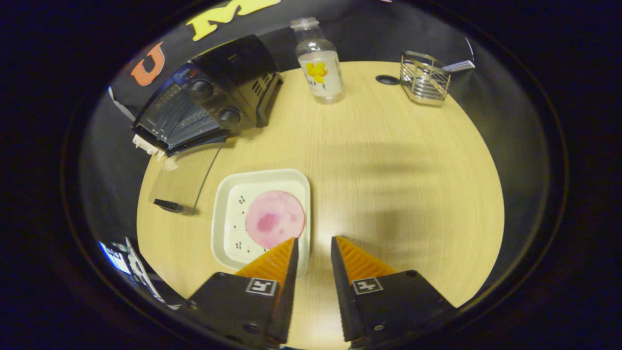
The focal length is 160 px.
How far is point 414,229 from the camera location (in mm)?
129

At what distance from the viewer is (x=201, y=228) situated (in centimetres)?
18.7

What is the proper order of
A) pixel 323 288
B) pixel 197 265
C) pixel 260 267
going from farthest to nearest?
1. pixel 197 265
2. pixel 323 288
3. pixel 260 267

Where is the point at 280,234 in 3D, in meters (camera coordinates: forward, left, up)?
(0.154, 0.034, -0.067)

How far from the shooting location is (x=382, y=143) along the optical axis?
7.01 inches

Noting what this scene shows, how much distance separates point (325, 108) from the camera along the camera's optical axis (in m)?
0.23

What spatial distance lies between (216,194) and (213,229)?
0.175 ft

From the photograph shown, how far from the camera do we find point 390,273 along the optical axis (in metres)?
0.07

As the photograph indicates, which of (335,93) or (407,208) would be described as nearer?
(407,208)

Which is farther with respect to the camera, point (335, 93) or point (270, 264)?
point (335, 93)

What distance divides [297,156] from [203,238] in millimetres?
204

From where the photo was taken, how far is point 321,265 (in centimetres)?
13.7

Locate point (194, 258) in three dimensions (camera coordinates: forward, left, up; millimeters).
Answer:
(167, 196, -152)

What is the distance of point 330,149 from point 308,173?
0.04m

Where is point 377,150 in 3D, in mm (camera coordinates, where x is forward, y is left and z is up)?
(176, -80, 38)

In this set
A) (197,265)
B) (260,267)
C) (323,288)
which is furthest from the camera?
(197,265)

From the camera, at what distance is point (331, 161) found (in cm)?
18.4

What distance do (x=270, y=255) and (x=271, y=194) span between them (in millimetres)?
86

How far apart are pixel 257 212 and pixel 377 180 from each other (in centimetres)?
14.4

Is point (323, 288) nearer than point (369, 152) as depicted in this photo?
Yes

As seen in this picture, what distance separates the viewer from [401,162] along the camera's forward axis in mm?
163

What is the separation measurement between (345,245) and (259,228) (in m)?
0.10

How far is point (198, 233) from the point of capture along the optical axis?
0.18 meters
